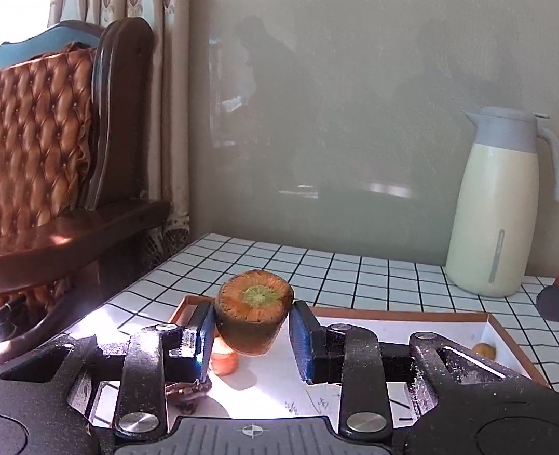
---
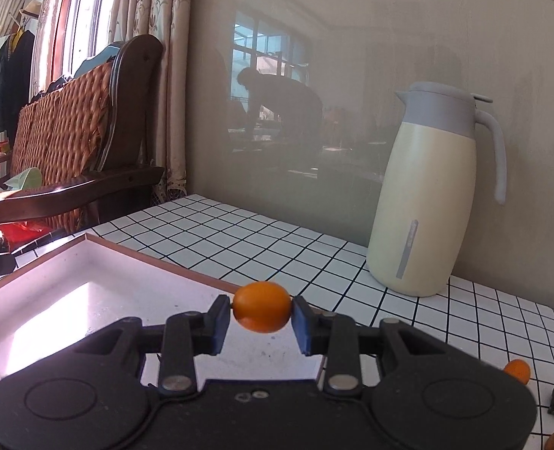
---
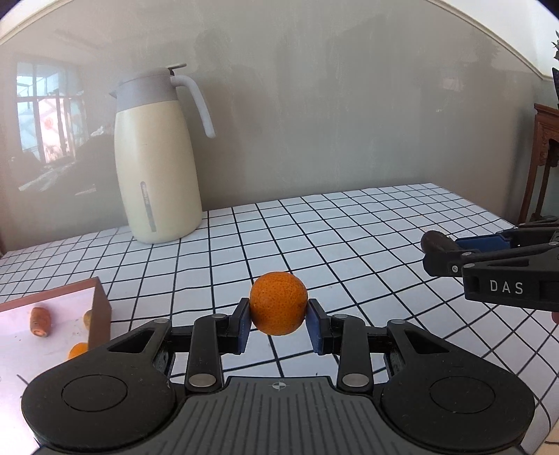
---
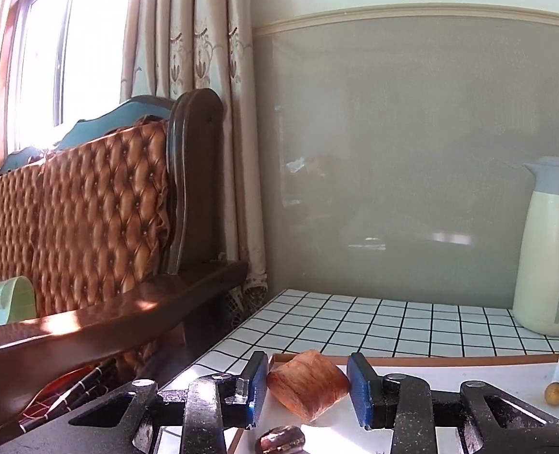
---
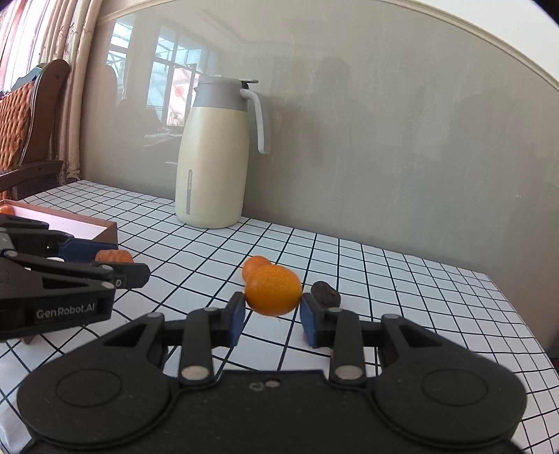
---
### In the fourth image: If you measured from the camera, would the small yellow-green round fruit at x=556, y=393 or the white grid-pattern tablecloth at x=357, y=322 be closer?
the small yellow-green round fruit

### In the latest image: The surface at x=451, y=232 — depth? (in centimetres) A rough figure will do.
about 48 cm

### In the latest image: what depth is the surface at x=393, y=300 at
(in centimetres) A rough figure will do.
about 33 cm

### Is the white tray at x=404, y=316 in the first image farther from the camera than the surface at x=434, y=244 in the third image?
yes

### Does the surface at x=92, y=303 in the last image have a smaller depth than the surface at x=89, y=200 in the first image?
yes

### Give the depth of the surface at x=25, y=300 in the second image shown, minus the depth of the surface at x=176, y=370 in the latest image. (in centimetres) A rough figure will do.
4 cm

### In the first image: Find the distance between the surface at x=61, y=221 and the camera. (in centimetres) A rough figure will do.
about 52 cm

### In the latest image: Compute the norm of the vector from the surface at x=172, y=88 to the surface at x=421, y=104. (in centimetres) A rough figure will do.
about 56 cm

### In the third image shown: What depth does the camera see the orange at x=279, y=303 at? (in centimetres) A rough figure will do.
about 14 cm

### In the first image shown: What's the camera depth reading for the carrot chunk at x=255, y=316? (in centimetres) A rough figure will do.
about 14 cm

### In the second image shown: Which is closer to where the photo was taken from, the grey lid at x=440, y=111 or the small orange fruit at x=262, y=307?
the small orange fruit

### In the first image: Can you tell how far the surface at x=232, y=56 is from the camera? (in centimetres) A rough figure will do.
about 67 cm

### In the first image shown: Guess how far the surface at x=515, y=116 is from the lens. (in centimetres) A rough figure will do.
about 45 cm

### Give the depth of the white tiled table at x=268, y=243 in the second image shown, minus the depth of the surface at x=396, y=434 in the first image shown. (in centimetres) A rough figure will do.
39 cm

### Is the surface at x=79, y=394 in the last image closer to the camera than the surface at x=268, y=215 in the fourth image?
yes

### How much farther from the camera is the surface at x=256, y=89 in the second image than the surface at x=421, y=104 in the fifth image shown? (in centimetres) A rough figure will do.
12 cm

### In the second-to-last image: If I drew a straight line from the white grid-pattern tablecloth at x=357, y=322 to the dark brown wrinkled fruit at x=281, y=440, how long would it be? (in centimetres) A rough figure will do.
about 32 cm

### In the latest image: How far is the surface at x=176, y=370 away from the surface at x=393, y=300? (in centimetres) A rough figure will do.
about 29 cm

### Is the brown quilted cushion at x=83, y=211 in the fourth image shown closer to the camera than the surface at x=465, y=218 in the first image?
no

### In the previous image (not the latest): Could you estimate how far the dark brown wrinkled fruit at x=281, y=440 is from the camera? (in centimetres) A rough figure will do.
about 25 cm

